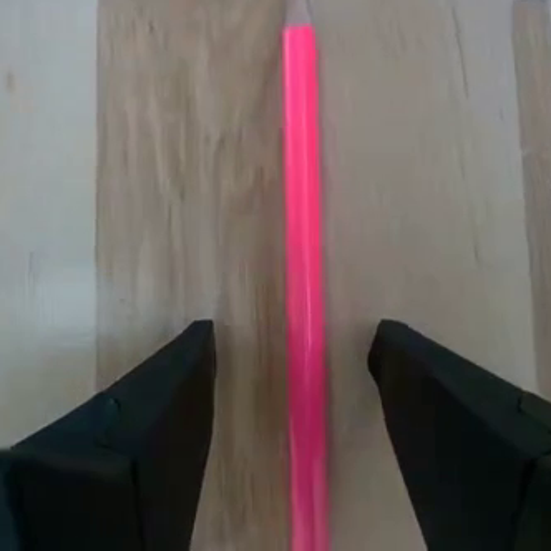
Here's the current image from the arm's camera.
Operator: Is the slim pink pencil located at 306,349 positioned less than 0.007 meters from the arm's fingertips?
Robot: No.
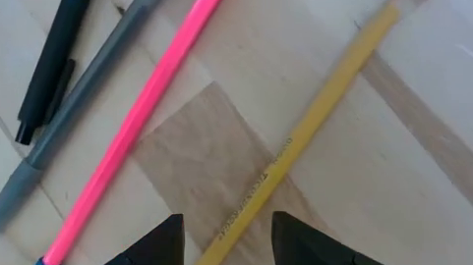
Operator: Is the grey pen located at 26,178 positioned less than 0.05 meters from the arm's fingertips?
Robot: No.
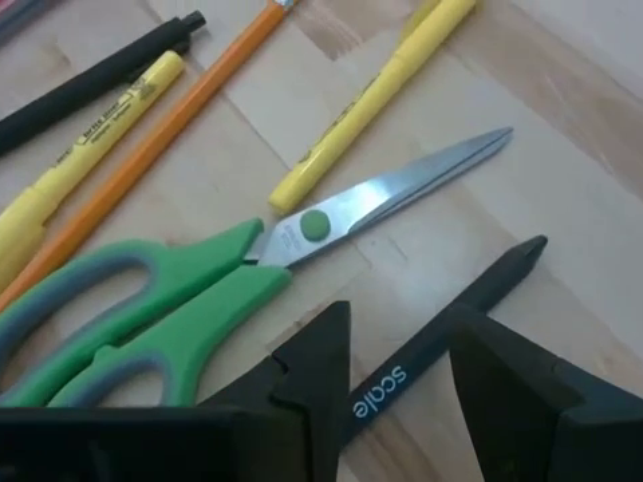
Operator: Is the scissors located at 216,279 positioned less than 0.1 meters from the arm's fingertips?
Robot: Yes.
